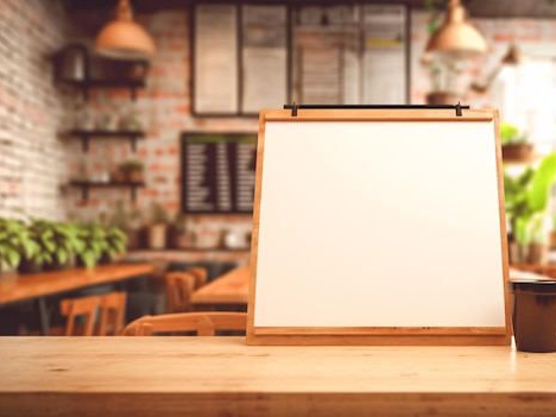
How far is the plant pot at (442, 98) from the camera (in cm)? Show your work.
Edge pixels: (426, 97), (458, 97)
Physical size ≈ 25.4 cm
Size in pixels = 458 - 426 = 32 px
Focal length ≈ 590 px
Depth = focal length * physical size / size in pixels = 590 * 25.4 / 32 = 468.3 cm
